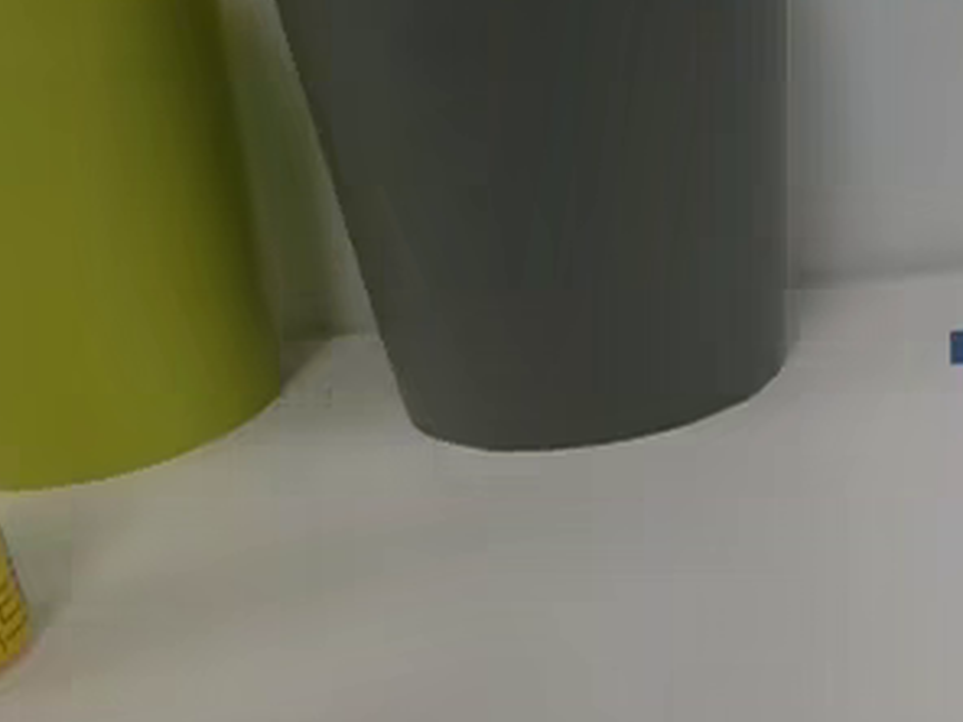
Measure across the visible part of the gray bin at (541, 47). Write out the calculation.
Physical span ≈ 16.5 cm
Edges: (320, 131), (785, 35)
Span in pixels = √((785 − 320)² + (131 − 35)²) = 475 px
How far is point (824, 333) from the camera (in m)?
0.526
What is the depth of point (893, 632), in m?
0.315
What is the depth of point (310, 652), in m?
0.363
